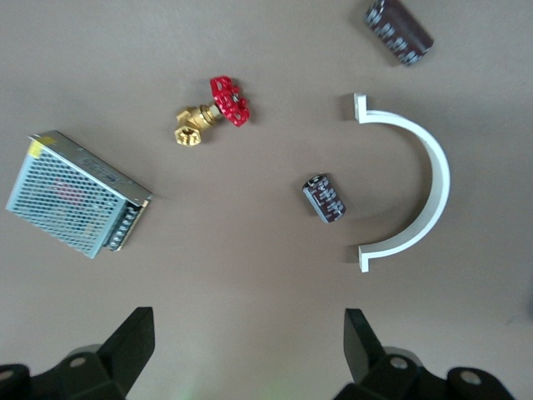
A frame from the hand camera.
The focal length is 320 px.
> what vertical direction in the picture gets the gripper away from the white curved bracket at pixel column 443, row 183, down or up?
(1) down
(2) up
1
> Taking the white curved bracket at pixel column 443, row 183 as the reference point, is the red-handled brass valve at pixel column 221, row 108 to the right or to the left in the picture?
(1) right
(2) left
2
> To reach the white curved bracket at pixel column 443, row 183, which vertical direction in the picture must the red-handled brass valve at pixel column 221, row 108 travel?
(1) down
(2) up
1
